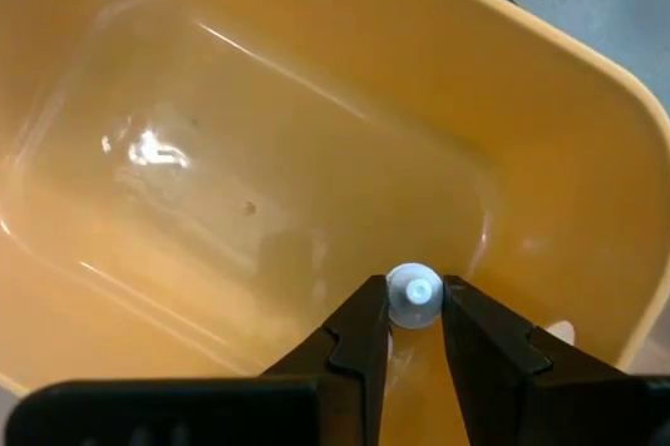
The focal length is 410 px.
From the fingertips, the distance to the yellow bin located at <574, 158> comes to 5.6 cm.
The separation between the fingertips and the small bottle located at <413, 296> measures 0.7 cm.
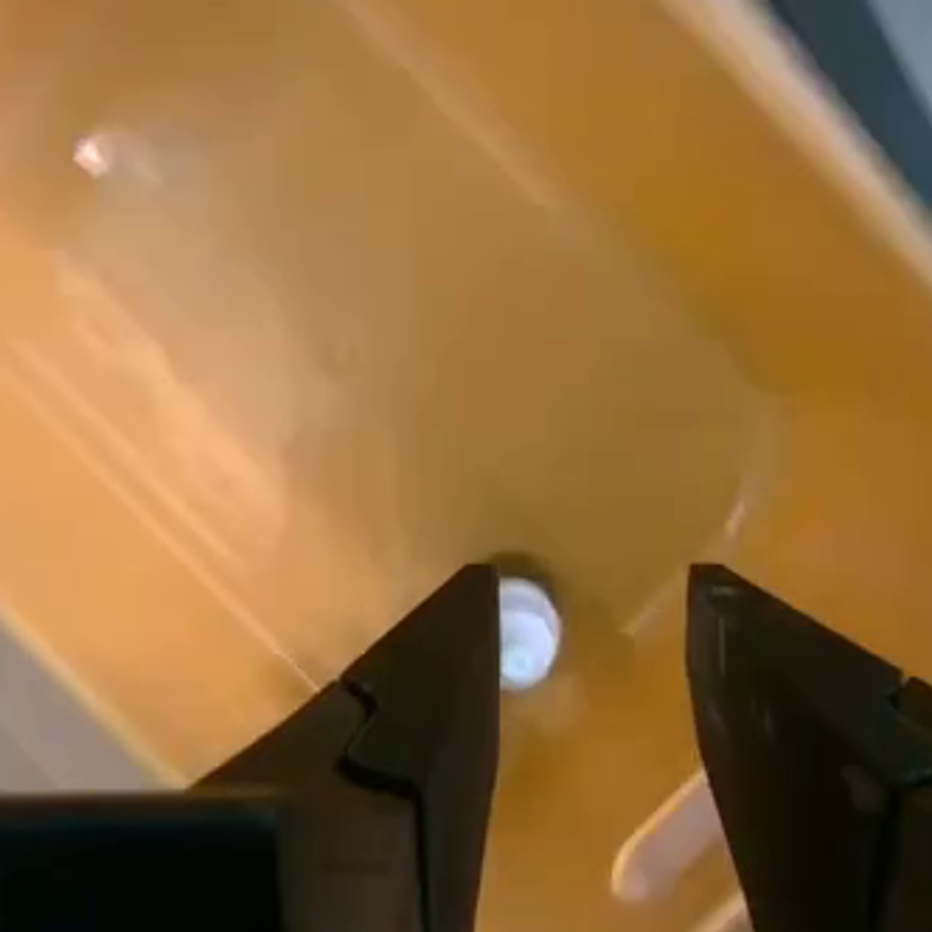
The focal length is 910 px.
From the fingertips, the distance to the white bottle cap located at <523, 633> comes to 8.4 cm.
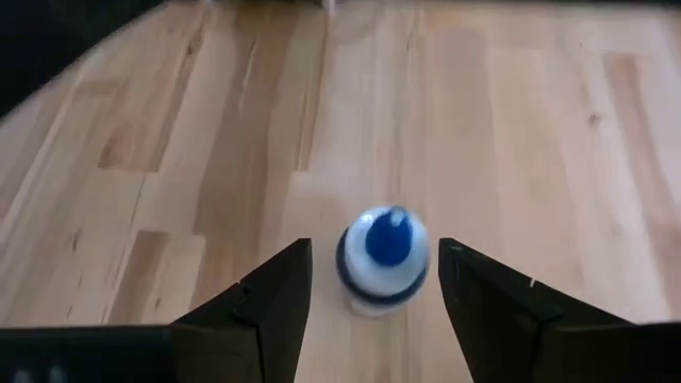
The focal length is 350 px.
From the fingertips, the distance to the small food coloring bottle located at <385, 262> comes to 0.6 cm.
